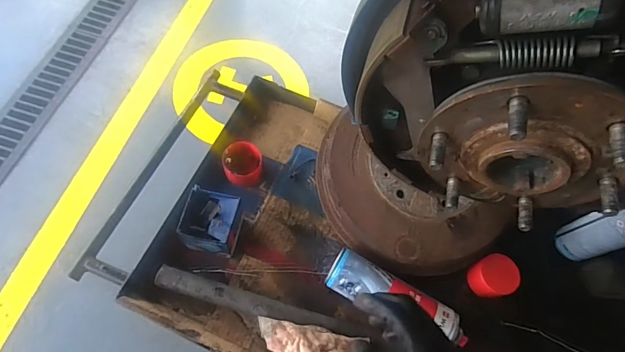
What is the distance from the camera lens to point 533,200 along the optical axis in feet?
1.253

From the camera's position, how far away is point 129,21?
7.265ft

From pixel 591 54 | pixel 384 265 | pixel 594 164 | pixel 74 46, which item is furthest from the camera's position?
pixel 74 46

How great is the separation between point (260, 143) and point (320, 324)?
34.8 centimetres

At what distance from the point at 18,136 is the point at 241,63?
41.26 inches

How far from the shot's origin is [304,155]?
72.8 centimetres

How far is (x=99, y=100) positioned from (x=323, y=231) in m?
1.648

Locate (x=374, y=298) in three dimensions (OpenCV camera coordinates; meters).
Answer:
(0.066, 0.129, 0.415)

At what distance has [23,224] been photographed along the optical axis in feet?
5.029

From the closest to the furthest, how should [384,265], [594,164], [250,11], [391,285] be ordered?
1. [594,164]
2. [391,285]
3. [384,265]
4. [250,11]

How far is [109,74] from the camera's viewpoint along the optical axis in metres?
1.978

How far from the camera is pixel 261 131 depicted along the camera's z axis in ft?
2.515

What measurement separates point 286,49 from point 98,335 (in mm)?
1611

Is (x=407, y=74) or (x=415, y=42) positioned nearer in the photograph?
(x=415, y=42)

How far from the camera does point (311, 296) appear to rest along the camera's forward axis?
635 mm

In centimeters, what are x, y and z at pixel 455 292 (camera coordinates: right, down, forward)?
(24.4, 19.9, 67.1)

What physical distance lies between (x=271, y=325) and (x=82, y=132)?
5.351ft

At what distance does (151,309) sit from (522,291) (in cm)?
56.8

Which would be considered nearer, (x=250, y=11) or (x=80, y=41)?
(x=80, y=41)

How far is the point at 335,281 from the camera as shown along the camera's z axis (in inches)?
23.22

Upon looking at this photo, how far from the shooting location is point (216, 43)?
2.094 m

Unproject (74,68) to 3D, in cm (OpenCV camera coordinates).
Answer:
(-117.0, -52.5, 195.8)

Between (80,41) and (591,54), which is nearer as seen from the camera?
(591,54)
